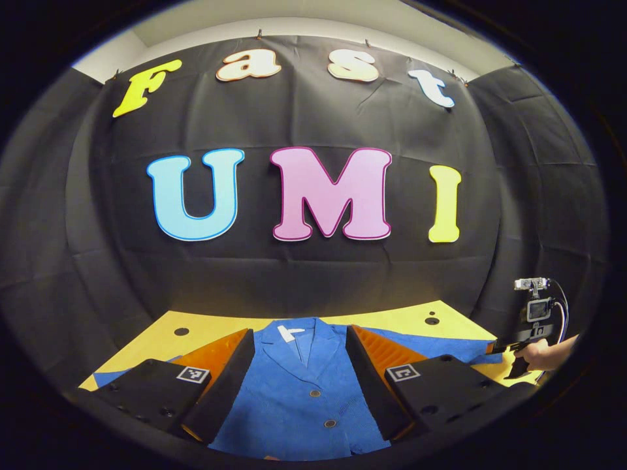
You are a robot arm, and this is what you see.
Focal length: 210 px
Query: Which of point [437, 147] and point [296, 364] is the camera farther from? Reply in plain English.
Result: Between point [437, 147] and point [296, 364], the more distant from the lens is point [437, 147].
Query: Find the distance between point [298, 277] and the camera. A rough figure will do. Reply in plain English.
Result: Point [298, 277] has a depth from the camera of 26 inches.
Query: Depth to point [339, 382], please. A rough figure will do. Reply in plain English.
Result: The estimated depth of point [339, 382] from the camera is 14 inches.
